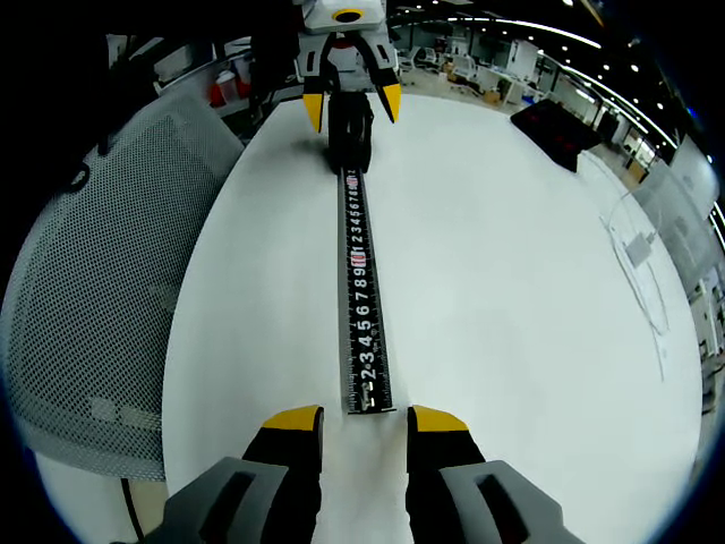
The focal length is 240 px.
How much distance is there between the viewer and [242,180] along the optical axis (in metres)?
0.239

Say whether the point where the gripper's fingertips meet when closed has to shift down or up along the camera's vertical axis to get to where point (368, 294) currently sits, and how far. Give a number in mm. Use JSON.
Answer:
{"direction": "up", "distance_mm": 58}

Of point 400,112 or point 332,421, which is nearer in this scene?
point 332,421

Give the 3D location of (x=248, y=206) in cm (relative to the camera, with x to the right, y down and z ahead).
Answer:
(-11.8, -8.3, 21.4)

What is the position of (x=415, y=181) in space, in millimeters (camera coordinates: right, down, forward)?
(54, -113, 234)

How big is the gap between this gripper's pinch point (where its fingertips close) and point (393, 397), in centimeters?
1.6

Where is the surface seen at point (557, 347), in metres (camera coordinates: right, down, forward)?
(0.159, 0.049, 0.146)

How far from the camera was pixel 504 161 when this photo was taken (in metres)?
0.281

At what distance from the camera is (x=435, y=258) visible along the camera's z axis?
184mm

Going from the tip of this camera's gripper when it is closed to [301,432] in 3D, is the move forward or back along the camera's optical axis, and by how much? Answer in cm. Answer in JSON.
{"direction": "back", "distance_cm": 4.7}

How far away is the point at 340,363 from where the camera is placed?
143mm

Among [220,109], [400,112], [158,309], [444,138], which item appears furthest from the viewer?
[220,109]

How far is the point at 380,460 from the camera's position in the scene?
113mm

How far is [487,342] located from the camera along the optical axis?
150 millimetres

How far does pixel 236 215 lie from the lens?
8.19 inches

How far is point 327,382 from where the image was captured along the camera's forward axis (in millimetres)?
137

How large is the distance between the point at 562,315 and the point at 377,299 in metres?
0.170

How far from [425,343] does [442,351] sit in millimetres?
13

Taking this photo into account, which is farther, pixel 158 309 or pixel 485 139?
pixel 485 139

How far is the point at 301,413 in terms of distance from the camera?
9.2 centimetres

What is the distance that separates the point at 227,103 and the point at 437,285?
1340 millimetres

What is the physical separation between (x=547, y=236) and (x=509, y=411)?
0.642ft

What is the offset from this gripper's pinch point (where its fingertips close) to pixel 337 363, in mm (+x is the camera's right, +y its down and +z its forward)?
(-21, -15, 18)

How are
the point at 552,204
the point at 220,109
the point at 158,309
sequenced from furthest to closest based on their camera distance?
the point at 220,109
the point at 552,204
the point at 158,309

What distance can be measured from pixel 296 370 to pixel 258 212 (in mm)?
155

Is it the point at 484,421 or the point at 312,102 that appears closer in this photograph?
the point at 484,421

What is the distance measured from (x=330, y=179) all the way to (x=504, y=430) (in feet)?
0.892
